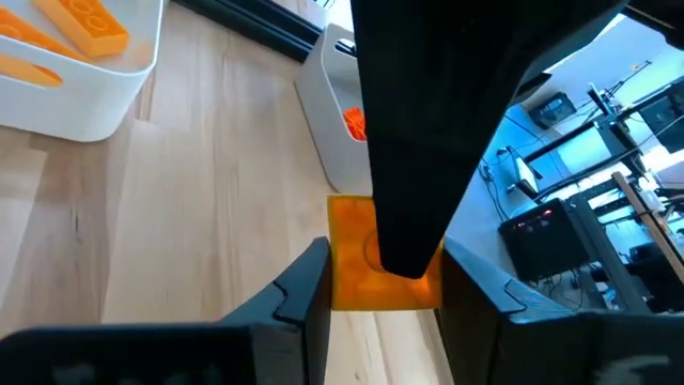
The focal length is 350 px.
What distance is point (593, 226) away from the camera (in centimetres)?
231.1

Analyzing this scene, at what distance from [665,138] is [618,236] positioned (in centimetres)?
97.2

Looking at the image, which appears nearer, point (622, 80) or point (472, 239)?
point (472, 239)

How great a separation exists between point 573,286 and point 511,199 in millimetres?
887

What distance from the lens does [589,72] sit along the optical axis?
4.110m

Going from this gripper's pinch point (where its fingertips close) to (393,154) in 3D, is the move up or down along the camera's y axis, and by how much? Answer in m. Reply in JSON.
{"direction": "up", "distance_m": 0.026}

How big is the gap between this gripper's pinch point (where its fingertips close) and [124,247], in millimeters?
198

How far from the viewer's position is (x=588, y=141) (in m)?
3.473

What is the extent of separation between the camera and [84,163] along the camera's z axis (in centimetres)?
23.5

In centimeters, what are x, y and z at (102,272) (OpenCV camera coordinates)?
(-15.2, 4.8, 21.1)

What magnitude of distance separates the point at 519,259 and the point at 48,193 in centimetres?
278.9

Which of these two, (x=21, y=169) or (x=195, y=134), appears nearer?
(x=21, y=169)

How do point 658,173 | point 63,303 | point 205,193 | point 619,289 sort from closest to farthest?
1. point 63,303
2. point 205,193
3. point 619,289
4. point 658,173

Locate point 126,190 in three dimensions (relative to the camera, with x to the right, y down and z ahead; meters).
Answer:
(-0.158, -0.002, 0.244)

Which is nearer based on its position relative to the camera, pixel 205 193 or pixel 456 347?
pixel 456 347

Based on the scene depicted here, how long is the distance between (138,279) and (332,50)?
0.332 metres

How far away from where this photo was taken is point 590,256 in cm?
224.7

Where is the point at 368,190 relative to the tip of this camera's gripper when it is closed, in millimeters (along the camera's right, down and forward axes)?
(11, -22, 283)

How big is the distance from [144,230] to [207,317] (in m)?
0.075

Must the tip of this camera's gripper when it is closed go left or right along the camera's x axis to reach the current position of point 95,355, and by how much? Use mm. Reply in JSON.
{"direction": "left", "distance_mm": 37}

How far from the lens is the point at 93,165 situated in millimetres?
238

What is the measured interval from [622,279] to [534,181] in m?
1.478

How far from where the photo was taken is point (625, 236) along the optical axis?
231.0 centimetres

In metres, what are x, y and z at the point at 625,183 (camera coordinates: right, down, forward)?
(1.803, -0.068, 2.237)

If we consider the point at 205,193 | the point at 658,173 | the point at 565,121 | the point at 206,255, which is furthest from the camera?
the point at 565,121

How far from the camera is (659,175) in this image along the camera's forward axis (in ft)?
8.292

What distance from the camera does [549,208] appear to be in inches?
97.35
